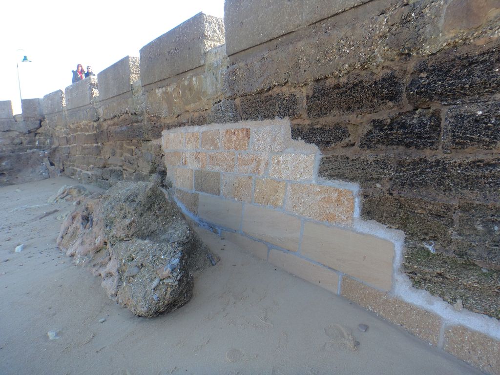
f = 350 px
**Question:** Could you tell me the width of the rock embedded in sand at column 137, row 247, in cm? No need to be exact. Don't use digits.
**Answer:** Eighty-two centimetres

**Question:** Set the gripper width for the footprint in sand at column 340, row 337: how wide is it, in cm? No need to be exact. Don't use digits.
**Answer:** Eleven centimetres

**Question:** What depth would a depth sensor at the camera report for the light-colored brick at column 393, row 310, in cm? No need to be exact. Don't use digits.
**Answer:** One hundred sixty-three centimetres

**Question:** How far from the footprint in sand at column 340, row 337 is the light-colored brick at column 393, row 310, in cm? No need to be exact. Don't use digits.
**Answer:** Twenty-nine centimetres

